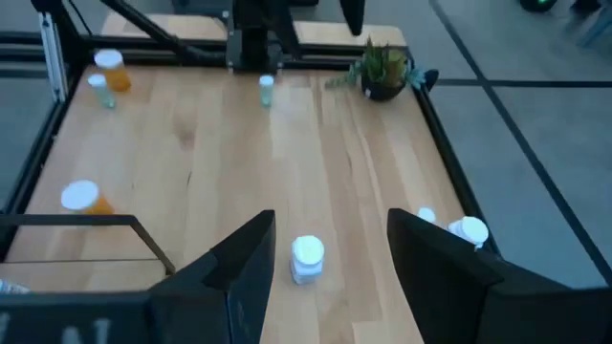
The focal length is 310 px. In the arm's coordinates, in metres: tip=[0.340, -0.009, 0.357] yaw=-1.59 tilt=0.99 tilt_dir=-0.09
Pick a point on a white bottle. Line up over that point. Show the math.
White bottle: at (307, 247)
Spot straight below the gripper: below the image
Error right in the image: about 0.020 m
Error up in the image: about 0.107 m
Image right, in the arm's axes = (cos(yaw), sin(yaw)) = (cos(-1.59), sin(-1.59)) = (-0.019, -1.000)
Image up, in the arm's axes = (-sin(yaw), cos(yaw)) = (1.000, -0.019)
Move = error right * image right + error up * image up = 0.020 * (-0.019, -1.000) + 0.107 * (1.000, -0.019) = (0.107, -0.022) m
New position = tip + move = (0.340, -0.009) + (0.107, -0.022) = (0.447, -0.031) m
Distance to move = sqrt(0.107^2 + (-0.022)^2) = 0.109 m
Lined up already (within 0.02 m)? 0.109 >= 0.02, so no
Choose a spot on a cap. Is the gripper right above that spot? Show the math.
Cap: at (81, 191)
Spot straight below the gripper: below the image
Error right in the image: about -0.290 m
Error up in the image: about 0.175 m
Image right, in the arm's axes = (cos(yaw), sin(yaw)) = (cos(-1.59), sin(-1.59)) = (-0.019, -1.000)
Image up, in the arm's axes = (-sin(yaw), cos(yaw)) = (1.000, -0.019)
Move = error right * image right + error up * image up = -0.290 * (-0.019, -1.000) + 0.175 * (1.000, -0.019) = (0.181, 0.287) m
New position = tip + move = (0.340, -0.009) + (0.181, 0.287) = (0.521, 0.278) m
Distance to move = sqrt(0.181^2 + 0.287^2) = 0.339 m
Lined up (within 0.02 m)? 0.339 >= 0.02, so no
